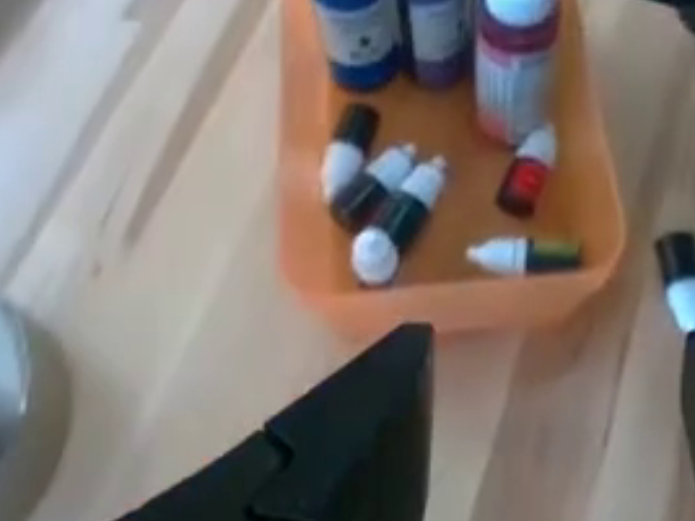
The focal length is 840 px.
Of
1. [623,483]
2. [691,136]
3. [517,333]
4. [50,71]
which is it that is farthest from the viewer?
[50,71]

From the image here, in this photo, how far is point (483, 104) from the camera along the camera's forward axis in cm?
37.7

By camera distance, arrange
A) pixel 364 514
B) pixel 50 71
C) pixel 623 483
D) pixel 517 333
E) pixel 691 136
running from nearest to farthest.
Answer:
pixel 364 514 → pixel 623 483 → pixel 517 333 → pixel 691 136 → pixel 50 71

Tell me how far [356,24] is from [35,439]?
212mm

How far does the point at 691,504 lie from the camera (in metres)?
0.313

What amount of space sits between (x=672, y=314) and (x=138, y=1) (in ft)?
1.056

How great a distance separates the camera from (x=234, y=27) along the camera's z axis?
1.484 feet

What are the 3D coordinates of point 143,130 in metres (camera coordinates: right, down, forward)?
(-0.096, -0.064, 0.430)

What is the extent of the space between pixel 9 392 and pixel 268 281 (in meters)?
0.108

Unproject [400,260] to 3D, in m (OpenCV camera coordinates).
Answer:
(0.024, 0.000, 0.367)

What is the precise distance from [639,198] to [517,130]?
6.5 cm

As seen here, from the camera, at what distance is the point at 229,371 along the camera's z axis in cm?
36.7

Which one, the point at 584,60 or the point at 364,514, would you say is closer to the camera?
the point at 364,514

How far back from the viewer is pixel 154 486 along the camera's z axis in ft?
1.152

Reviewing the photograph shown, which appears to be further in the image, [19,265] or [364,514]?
[19,265]

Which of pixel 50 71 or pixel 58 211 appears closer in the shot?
pixel 58 211

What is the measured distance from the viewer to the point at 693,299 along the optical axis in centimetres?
34.0

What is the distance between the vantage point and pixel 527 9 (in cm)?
31.5

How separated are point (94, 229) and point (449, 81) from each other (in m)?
0.179

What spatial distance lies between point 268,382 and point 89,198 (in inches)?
5.08

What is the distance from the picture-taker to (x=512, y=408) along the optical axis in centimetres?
34.2

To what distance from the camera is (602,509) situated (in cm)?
31.9

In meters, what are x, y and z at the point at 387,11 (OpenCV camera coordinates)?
(0.019, -0.111, 0.373)
